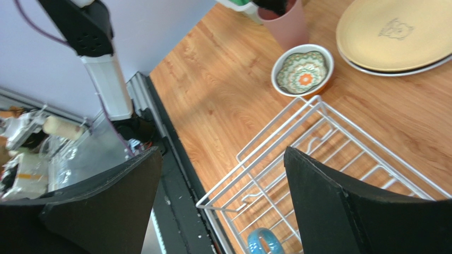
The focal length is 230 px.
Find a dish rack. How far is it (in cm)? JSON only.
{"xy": [250, 198], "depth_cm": 46.7}
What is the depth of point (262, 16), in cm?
46.6
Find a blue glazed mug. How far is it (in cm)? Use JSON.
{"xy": [262, 233], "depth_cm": 32.8}
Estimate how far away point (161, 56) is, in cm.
87.0
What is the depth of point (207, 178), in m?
0.540
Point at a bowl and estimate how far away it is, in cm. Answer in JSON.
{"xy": [308, 50], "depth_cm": 46.1}
